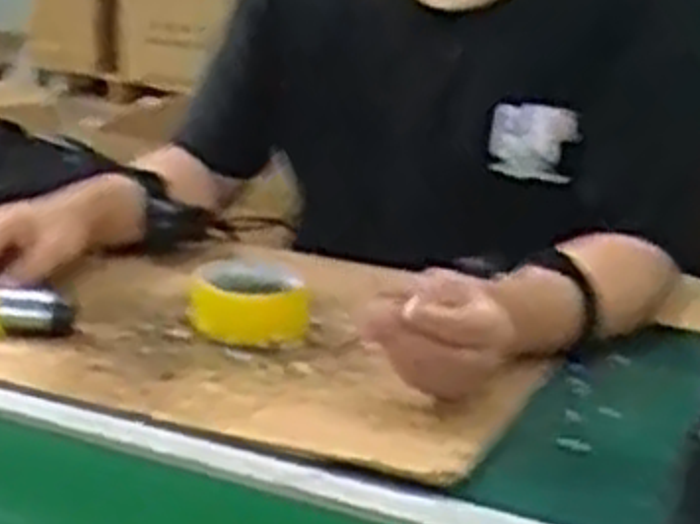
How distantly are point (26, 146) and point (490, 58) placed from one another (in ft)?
1.526

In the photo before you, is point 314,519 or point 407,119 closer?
point 314,519

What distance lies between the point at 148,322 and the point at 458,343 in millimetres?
278

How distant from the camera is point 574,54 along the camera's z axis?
1.243 meters

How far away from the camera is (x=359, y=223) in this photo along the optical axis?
4.450 ft

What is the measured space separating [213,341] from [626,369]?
0.322 meters

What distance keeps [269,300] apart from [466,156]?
0.319 metres

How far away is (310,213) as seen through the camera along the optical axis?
1.375m

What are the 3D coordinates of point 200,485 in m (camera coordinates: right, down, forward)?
(-0.095, 0.143, 0.849)

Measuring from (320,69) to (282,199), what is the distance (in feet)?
0.471

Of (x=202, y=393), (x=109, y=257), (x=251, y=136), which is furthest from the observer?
(x=251, y=136)

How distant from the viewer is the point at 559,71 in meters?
1.251

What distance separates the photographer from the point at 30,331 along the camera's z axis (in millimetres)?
1039

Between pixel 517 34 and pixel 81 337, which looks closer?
pixel 81 337

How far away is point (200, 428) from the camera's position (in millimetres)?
923

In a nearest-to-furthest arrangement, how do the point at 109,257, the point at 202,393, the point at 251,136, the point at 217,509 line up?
1. the point at 217,509
2. the point at 202,393
3. the point at 109,257
4. the point at 251,136

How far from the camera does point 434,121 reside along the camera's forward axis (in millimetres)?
1313

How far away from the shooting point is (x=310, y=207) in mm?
1372

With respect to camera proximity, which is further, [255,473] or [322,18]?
[322,18]

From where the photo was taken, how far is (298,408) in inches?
37.44

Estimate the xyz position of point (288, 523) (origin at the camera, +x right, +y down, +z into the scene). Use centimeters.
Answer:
(-3.7, 15.9, 81.2)

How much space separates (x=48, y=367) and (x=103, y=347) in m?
0.052

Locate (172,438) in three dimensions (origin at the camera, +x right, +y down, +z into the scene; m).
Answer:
(-0.121, 0.121, 0.913)
